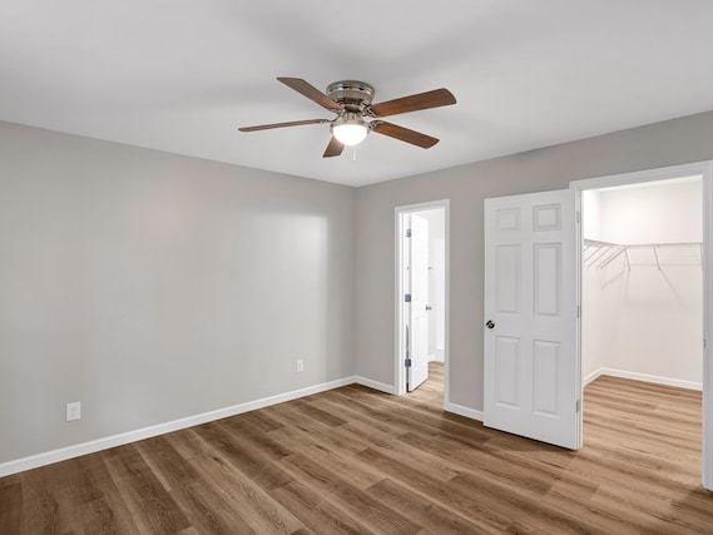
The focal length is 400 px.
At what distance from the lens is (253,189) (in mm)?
4184

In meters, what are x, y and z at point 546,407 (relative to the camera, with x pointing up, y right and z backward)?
(-1.18, 1.61, -3.28)

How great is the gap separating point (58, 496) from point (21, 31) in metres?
2.70

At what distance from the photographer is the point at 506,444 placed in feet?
10.8

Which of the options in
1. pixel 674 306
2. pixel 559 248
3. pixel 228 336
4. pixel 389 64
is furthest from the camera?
pixel 674 306

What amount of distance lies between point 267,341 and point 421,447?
1962mm

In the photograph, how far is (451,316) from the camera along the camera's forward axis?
404 cm

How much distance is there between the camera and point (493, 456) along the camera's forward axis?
307 centimetres

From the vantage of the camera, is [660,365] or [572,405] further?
[660,365]

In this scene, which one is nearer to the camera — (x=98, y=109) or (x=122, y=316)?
(x=98, y=109)

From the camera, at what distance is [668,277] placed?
4864mm

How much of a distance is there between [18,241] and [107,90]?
1418 mm

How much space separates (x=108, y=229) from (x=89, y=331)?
829 millimetres

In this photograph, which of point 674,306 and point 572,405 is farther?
point 674,306

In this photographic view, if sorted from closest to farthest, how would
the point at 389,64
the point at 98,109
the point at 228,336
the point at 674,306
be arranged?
the point at 389,64
the point at 98,109
the point at 228,336
the point at 674,306

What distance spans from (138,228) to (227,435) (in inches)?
77.4

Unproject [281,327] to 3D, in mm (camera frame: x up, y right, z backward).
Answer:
(-668, -829, -4429)

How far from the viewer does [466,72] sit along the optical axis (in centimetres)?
210

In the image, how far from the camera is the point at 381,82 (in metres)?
2.20

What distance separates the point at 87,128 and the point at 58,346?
1.67 meters

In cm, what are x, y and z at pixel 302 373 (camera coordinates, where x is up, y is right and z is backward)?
(-123, -62, -460)

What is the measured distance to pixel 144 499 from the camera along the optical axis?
2.59m

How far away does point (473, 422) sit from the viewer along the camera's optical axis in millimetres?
3755
